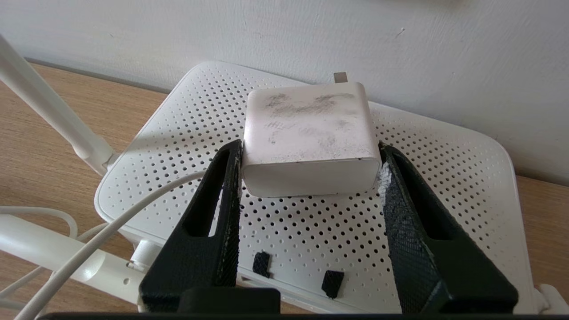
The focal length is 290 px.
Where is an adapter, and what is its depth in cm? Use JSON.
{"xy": [311, 134], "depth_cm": 13.0}
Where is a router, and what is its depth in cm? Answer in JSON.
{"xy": [311, 231], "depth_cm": 13.5}
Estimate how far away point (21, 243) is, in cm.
15.2
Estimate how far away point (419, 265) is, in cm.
8.7
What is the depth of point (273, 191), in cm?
13.7
